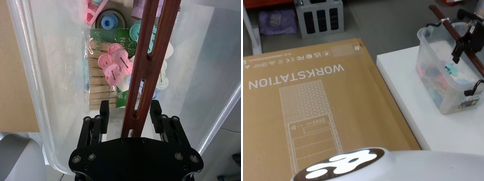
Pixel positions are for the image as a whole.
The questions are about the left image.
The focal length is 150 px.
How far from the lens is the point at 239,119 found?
1096 mm

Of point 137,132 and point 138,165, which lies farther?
point 137,132

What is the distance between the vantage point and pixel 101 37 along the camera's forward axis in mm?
229

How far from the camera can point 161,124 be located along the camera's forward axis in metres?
0.15

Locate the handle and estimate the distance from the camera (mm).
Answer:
[150, 56], 113 mm

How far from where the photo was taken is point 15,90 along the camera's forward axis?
14.39 inches

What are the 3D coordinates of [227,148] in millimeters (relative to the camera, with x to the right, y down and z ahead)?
(943, 503, 1279)

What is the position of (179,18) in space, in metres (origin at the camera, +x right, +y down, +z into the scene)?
(0.095, -0.116, 0.236)

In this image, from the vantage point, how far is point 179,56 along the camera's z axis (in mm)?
265

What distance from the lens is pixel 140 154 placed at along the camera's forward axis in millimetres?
110

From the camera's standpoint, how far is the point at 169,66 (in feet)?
0.90

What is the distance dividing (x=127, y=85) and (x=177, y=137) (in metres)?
0.14

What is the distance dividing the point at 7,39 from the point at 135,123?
325 millimetres

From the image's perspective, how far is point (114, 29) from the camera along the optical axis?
0.23 metres

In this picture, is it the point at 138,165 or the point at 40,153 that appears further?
the point at 40,153

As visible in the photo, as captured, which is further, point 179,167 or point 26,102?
point 26,102

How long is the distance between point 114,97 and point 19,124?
33.1 cm

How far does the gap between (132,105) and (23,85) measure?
1.105 feet
